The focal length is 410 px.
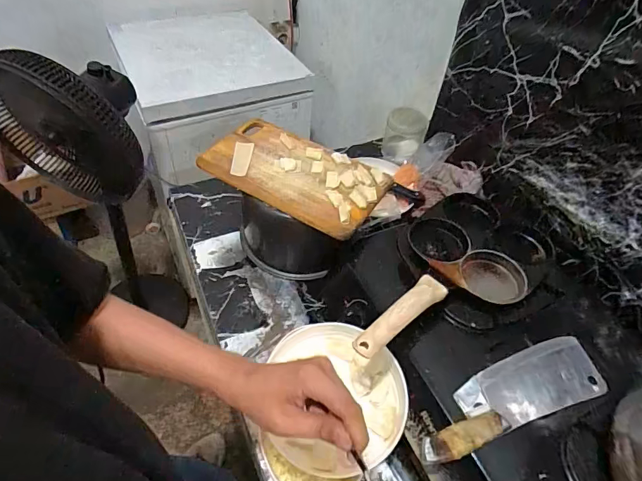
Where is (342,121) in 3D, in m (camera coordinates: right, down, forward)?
(0.061, -0.359, 1.220)

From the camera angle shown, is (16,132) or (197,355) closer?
(197,355)

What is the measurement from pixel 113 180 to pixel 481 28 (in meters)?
0.84

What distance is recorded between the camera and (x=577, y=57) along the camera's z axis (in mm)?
639

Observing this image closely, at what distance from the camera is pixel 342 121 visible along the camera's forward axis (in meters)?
1.22

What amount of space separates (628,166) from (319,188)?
455 millimetres

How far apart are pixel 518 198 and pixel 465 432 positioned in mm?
483

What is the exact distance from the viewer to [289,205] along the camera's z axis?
0.66 metres

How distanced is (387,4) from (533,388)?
0.93 metres

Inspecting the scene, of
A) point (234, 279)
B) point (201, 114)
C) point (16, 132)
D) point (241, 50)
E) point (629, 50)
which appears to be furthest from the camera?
point (241, 50)

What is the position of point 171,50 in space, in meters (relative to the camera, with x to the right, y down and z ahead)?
(-0.450, -0.572, 1.178)

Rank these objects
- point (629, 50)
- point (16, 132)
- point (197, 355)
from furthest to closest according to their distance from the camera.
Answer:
point (16, 132) > point (629, 50) > point (197, 355)

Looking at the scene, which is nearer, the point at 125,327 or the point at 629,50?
the point at 125,327

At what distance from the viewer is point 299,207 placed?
0.66m

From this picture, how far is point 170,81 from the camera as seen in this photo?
115.9 cm

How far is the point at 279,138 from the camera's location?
778 millimetres

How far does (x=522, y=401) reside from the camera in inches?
21.54

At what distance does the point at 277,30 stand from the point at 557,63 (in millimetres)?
1062

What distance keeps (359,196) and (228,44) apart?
2.493 ft

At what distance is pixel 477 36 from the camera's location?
2.596 ft

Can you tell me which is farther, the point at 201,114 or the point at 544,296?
the point at 201,114

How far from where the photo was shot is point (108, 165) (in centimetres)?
85.5

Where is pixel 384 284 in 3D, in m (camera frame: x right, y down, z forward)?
(0.107, 0.074, 0.716)
